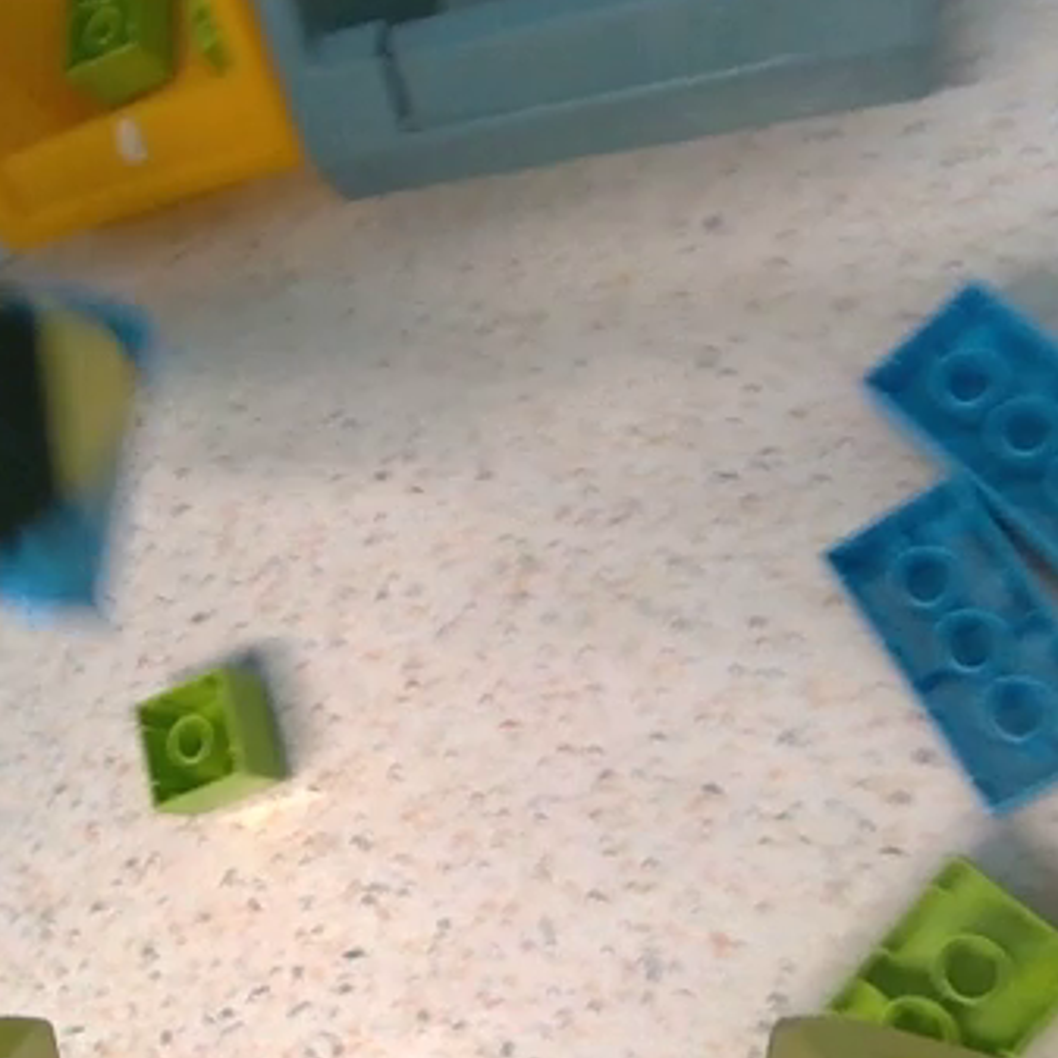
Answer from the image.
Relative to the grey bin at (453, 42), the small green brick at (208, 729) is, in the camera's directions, 0.064 meters left, 0.168 meters down and 0.039 meters forward.
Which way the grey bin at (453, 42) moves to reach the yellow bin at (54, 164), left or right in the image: left.
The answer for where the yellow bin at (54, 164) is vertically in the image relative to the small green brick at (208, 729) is up.
